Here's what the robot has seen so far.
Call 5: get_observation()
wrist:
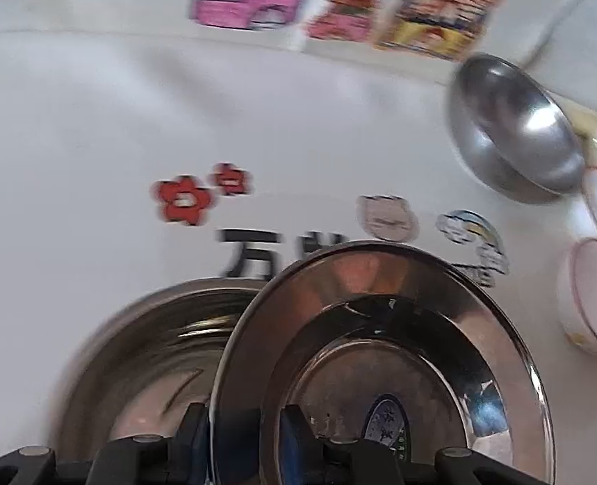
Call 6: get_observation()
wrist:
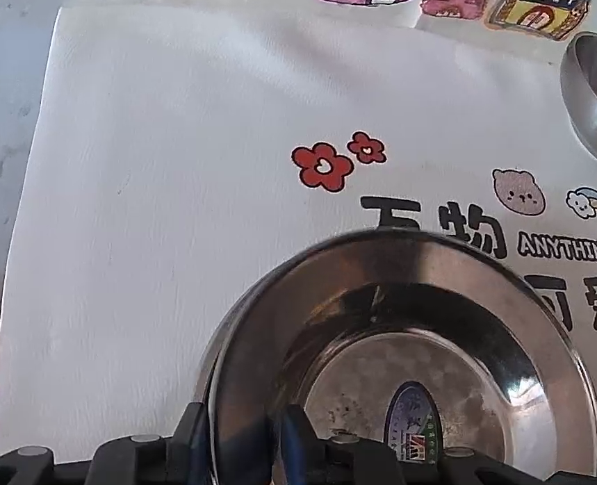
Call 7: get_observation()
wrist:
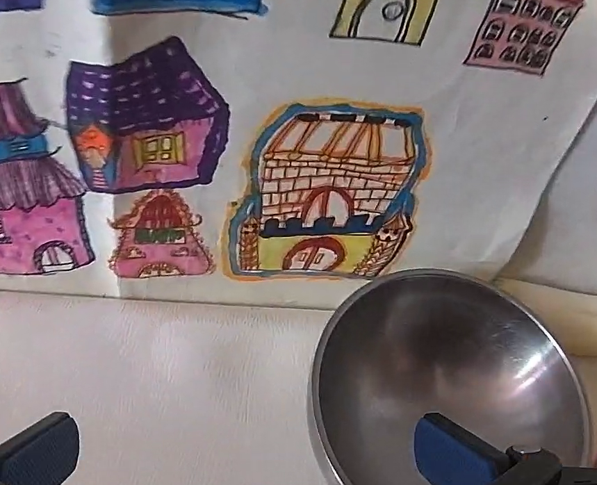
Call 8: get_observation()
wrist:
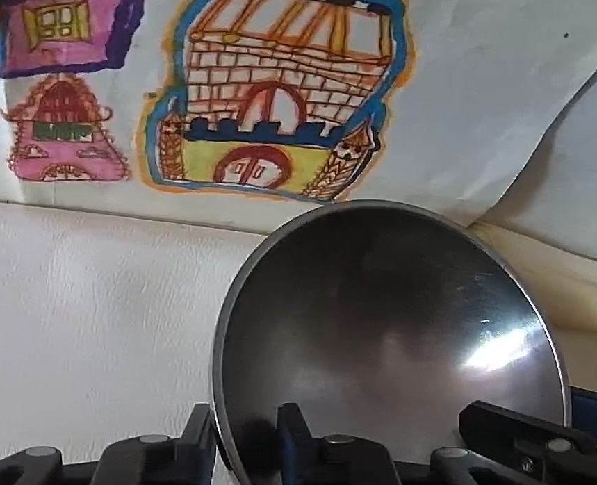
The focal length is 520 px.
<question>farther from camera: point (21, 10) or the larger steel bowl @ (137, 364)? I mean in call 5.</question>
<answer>Point (21, 10).</answer>
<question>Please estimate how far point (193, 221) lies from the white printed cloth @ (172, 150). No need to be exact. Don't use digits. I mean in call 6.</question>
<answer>Forty-three millimetres.</answer>
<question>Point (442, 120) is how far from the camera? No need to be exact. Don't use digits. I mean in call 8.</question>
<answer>One hundred seventy-five millimetres.</answer>
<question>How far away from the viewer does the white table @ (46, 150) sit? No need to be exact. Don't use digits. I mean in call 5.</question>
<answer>Two hundred fifty-seven millimetres.</answer>
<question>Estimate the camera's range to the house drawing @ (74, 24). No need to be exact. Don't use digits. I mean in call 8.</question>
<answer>One hundred thirty-six millimetres.</answer>
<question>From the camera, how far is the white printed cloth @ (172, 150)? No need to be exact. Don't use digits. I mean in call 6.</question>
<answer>Two hundred fifty-four millimetres.</answer>
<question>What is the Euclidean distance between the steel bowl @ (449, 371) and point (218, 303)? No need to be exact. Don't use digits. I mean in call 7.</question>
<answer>One hundred seventeen millimetres.</answer>
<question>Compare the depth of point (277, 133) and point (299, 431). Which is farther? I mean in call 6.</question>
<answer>Point (277, 133).</answer>
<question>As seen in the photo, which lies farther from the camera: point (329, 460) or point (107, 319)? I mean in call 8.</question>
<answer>Point (107, 319).</answer>
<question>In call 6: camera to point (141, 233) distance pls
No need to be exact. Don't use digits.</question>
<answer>Two hundred twenty-nine millimetres.</answer>
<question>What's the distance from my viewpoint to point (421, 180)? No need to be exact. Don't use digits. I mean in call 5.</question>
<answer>Three hundred forty-nine millimetres.</answer>
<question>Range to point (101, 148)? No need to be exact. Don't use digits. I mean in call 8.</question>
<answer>One hundred seventy-nine millimetres.</answer>
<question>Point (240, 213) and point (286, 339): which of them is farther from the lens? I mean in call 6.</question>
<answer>Point (240, 213).</answer>
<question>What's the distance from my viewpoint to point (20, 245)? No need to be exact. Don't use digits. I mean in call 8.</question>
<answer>One hundred eighty-seven millimetres.</answer>
